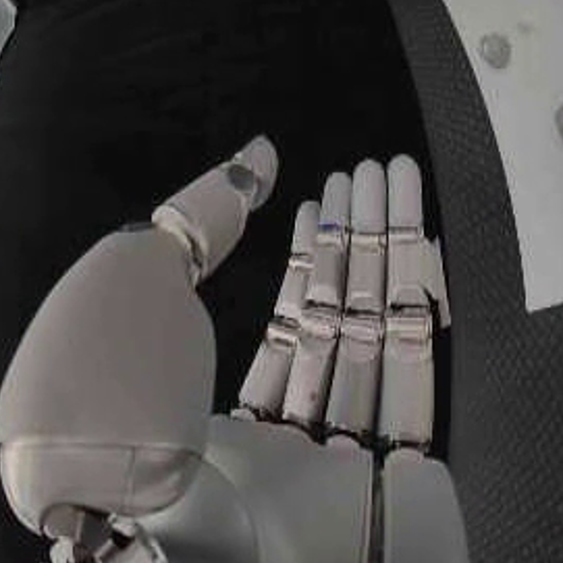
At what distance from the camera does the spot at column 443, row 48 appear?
24.2 centimetres

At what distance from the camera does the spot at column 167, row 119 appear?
62.6 centimetres

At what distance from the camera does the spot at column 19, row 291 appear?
56.5 centimetres

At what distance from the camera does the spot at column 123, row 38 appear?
70.1 centimetres

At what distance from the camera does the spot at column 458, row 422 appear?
25.7 centimetres

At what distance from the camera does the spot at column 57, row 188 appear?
61.4 centimetres

